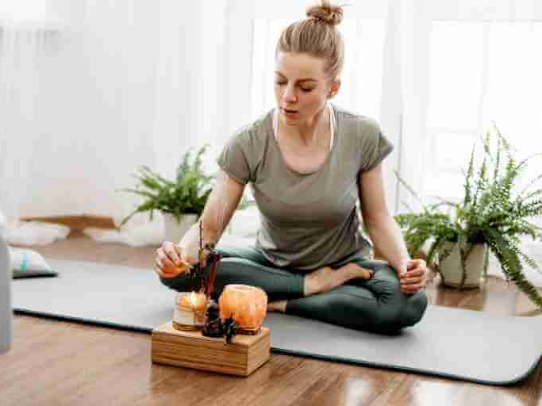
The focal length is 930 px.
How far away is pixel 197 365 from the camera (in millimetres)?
2094

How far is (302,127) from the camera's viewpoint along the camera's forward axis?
2476 millimetres

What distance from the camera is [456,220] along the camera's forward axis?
3.18 meters

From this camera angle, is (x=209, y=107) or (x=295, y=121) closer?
(x=295, y=121)

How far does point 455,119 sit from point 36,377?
1.96 meters

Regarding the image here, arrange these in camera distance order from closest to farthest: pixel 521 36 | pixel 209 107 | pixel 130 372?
1. pixel 130 372
2. pixel 521 36
3. pixel 209 107

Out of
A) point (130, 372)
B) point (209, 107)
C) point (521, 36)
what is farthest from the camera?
point (209, 107)

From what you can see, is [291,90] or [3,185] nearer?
[291,90]

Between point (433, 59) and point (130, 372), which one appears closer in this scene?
point (130, 372)

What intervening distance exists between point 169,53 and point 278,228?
1.47 m

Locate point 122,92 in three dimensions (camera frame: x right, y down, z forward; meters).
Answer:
(-0.62, -0.46, 3.88)

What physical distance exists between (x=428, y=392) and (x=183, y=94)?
2.08 meters

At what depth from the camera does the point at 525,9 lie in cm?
321

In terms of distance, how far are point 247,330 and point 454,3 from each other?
1.74 meters

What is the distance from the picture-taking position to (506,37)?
3245mm

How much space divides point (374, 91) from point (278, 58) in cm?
130

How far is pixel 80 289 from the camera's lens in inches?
111

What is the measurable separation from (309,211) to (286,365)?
0.47 m

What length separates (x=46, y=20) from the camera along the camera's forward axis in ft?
12.5

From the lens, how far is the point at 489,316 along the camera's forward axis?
2.75 m

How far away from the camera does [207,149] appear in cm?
380

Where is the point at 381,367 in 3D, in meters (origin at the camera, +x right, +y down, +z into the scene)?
(0.26, 0.38, 2.18)

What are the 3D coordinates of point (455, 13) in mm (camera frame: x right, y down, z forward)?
(661, -682, 3345)
